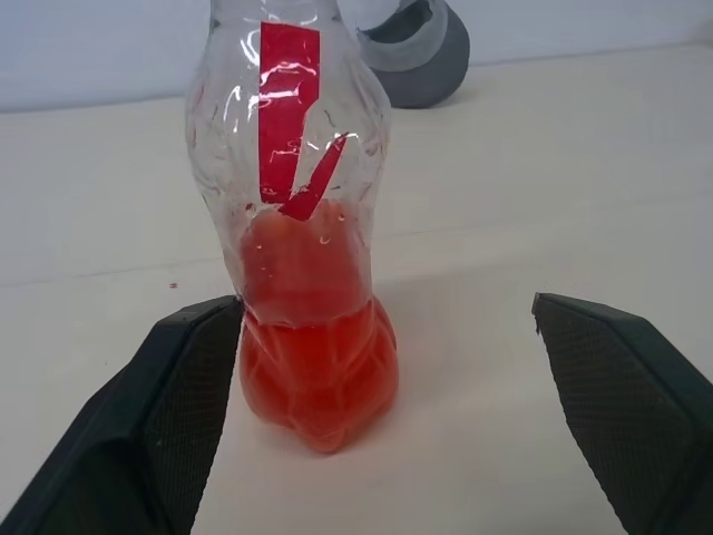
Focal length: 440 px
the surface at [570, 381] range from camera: 3 inches
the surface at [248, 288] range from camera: 5 inches
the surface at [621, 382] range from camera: 3 inches
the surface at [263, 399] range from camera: 5 inches
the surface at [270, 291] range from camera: 5 inches
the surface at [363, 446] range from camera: 6 inches
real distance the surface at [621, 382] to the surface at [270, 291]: 3 inches
